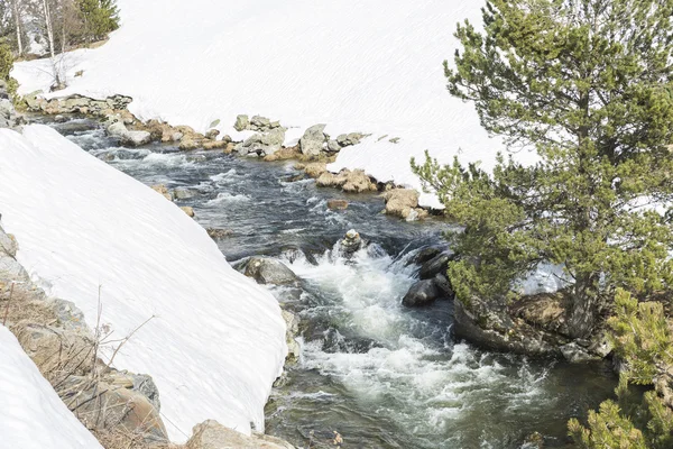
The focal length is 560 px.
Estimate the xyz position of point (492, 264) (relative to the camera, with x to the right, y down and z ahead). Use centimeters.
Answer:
(322, 82, 1148)

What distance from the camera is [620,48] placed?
30.5 feet

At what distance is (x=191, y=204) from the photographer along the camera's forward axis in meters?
22.1

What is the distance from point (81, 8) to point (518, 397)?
55.3 metres

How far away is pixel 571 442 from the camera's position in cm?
939

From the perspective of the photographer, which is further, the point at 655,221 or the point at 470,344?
the point at 470,344

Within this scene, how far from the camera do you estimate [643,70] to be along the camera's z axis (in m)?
9.72

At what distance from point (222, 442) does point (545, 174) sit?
7.69 metres

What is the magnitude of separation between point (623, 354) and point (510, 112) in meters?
5.21

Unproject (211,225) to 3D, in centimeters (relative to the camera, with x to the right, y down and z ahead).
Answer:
(-445, 2, 1986)

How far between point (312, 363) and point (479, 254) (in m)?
4.24

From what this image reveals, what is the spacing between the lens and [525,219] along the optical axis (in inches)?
443

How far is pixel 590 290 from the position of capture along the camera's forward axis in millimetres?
11055

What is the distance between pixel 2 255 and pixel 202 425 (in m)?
3.63

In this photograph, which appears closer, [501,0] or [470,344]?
[501,0]

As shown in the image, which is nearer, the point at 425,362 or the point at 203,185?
the point at 425,362

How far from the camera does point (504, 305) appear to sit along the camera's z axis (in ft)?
41.0

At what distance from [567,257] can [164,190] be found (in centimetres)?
1674

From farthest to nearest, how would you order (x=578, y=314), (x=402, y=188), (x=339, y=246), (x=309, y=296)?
(x=402, y=188) → (x=339, y=246) → (x=309, y=296) → (x=578, y=314)

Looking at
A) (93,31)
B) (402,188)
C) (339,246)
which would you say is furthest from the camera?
(93,31)

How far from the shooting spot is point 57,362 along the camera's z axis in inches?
199

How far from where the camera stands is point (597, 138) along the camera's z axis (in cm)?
1034

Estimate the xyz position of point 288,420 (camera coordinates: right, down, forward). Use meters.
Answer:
(-0.84, 3.44, 9.81)
